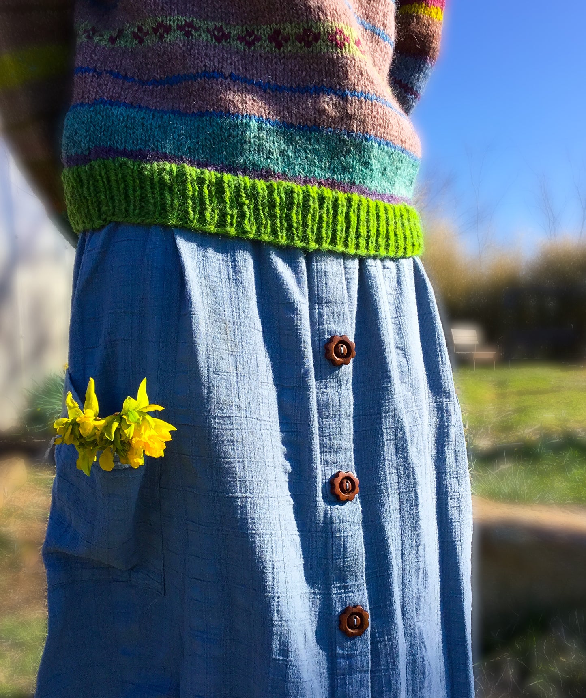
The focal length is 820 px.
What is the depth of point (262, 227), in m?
0.88
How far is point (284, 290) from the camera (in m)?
0.89
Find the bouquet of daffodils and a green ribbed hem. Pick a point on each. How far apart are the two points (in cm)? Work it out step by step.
Bouquet of daffodils: pixel (114, 431), depth: about 80.8 cm
Green ribbed hem: pixel (239, 208), depth: about 87.3 cm
Offset across the image: about 25.9 cm
Depth offset = 87.3 - 80.8 = 6.5 cm
Straight-line distance = sqrt(offset across the image^2 + depth offset^2) = sqrt(25.9^2 + 6.5^2) = 26.7 cm
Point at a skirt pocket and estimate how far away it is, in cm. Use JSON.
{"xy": [103, 521], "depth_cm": 84.6}
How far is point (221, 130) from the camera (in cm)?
87.3
